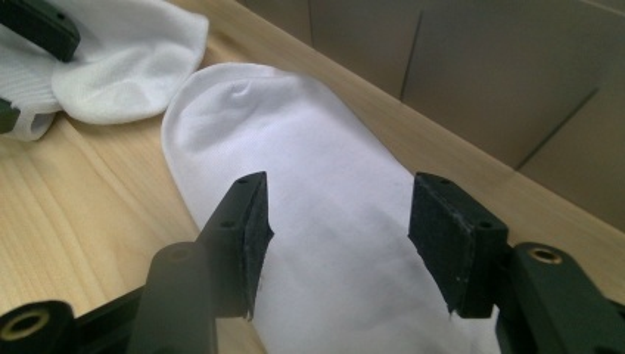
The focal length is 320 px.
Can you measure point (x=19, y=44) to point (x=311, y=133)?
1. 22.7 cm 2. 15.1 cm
2
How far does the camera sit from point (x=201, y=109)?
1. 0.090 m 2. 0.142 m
2
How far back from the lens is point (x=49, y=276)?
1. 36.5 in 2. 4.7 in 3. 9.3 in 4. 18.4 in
2
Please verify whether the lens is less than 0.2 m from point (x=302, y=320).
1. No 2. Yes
2
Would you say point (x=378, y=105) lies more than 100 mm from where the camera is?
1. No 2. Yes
2
